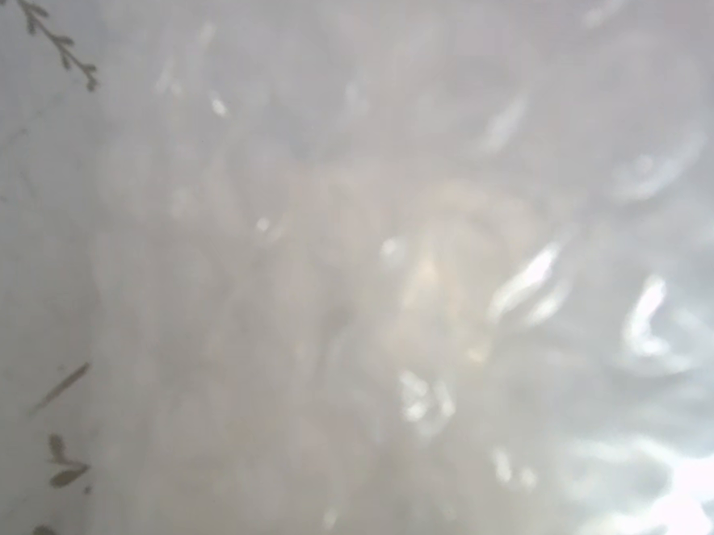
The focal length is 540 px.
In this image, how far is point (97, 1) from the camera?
93mm

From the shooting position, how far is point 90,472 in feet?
0.296

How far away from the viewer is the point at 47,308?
0.087 metres

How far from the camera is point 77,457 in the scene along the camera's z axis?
9.0cm

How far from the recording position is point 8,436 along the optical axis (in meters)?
0.082

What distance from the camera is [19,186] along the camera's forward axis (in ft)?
0.276

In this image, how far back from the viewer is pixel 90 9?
3.65 inches

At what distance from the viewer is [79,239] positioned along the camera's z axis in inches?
3.58

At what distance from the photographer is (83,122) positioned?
0.301 feet

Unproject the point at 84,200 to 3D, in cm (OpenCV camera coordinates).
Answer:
(-4.6, -1.0, 9.2)
